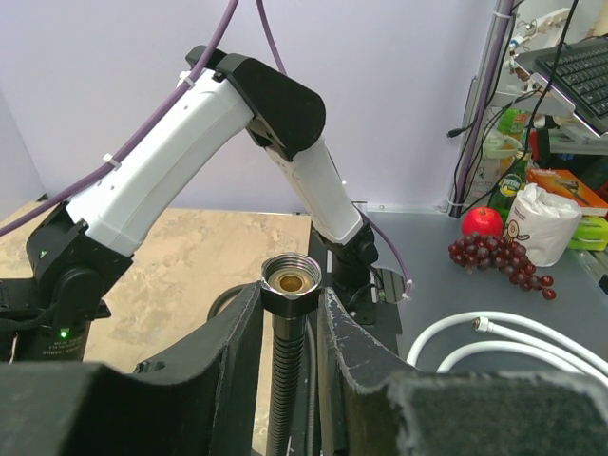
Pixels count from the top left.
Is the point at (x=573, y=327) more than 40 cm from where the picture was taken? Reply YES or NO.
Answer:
YES
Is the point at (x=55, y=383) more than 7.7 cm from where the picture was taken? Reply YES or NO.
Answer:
NO
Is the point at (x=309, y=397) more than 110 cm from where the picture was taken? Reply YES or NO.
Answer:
NO
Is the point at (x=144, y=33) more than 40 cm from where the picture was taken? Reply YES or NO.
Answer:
YES
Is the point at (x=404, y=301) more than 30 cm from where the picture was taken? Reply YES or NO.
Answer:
YES
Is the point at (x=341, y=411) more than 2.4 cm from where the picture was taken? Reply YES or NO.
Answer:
YES
